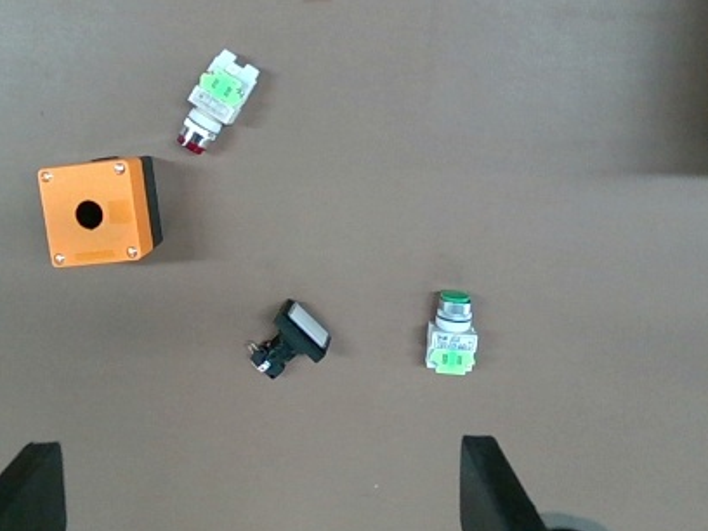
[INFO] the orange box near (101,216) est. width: 85 millimeters
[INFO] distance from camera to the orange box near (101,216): 523 millimeters
